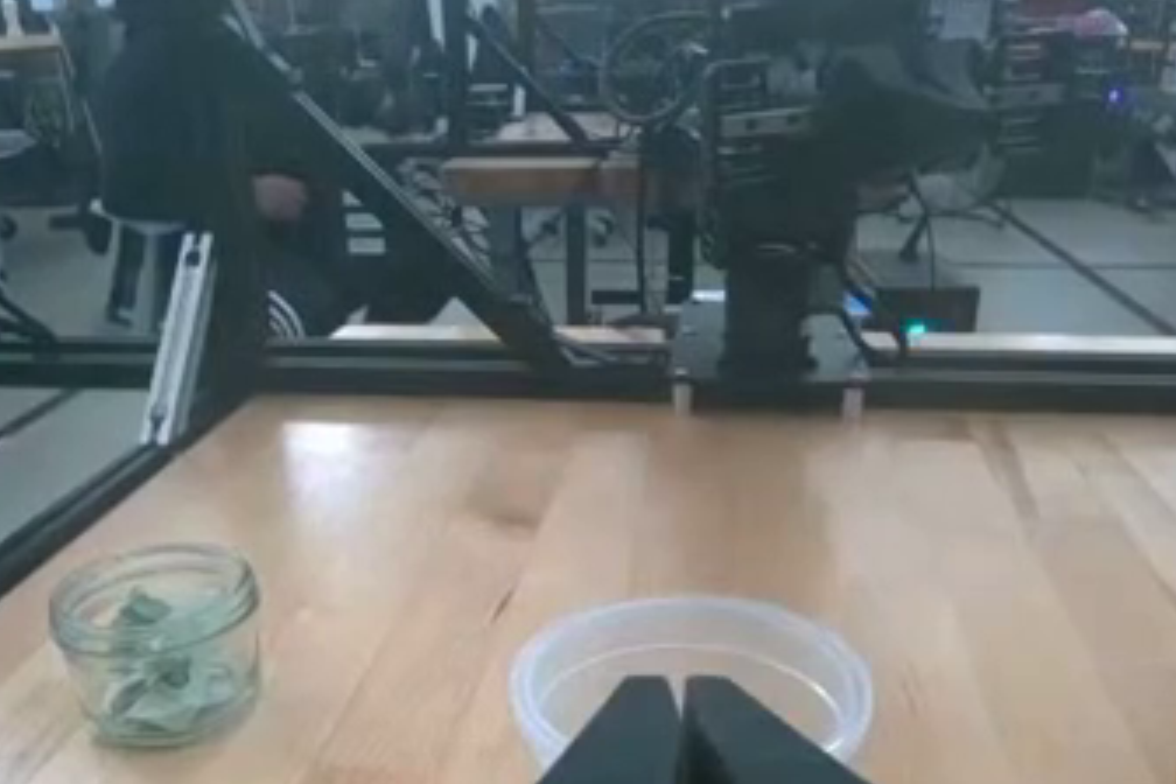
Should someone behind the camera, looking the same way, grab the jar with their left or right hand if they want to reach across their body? right
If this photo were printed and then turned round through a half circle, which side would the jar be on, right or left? right
